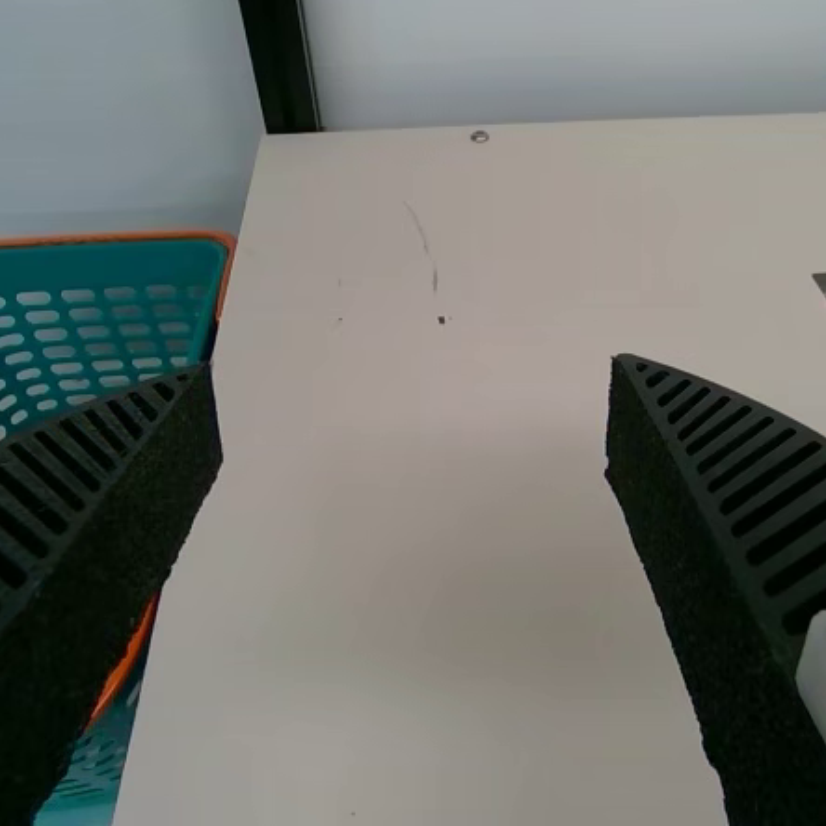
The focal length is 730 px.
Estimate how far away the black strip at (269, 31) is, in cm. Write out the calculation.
Actual size ≈ 4.2 cm
Edges: (246, 37), (302, 25)
Size in pixels = sqrt((302 - 246)^2 + (37 - 25)^2) = 57 px
Depth = focal length * actual size / size in pixels = 730 * 4.2 / 57 = 53.8 cm
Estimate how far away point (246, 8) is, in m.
0.506
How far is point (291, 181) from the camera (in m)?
0.516
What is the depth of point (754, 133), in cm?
55.9
